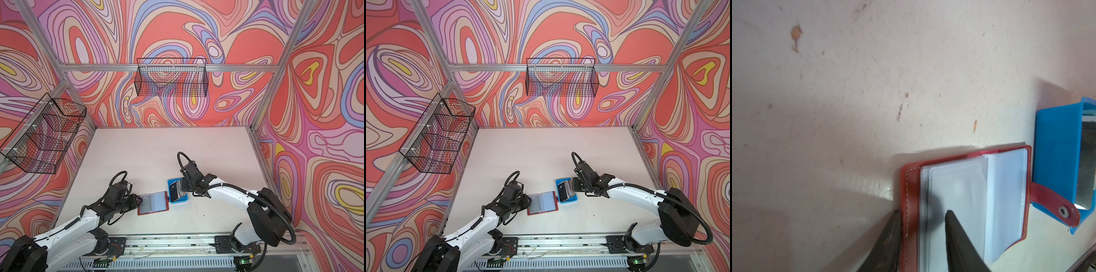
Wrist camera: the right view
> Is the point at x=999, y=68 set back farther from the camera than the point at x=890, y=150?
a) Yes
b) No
a) Yes
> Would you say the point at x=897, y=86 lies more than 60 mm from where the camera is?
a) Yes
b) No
a) Yes
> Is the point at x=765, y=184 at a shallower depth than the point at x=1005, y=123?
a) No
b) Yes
b) Yes
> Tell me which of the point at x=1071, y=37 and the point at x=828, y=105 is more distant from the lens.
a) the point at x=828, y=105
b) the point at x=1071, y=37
b) the point at x=1071, y=37
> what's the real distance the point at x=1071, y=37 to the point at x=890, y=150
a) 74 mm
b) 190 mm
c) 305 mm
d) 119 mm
c) 305 mm
